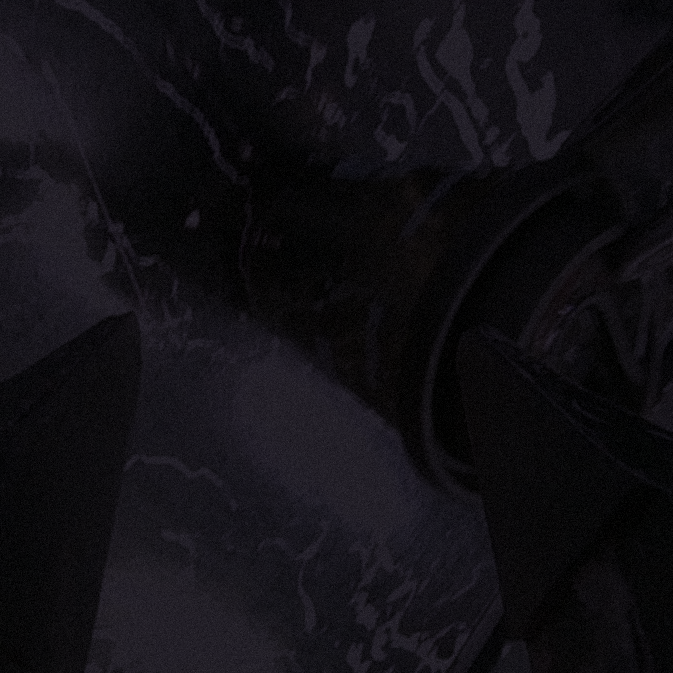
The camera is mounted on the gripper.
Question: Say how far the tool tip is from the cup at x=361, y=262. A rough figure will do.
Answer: 5 cm.

